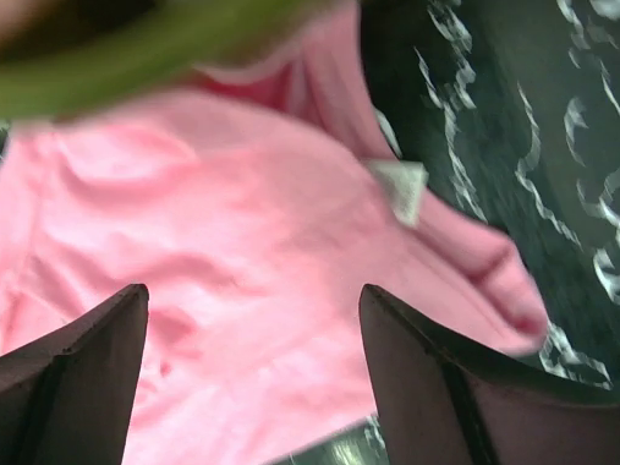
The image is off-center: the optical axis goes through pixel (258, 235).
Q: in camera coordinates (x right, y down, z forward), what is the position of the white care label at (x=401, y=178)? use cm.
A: (7.1, -2.8, 23.6)
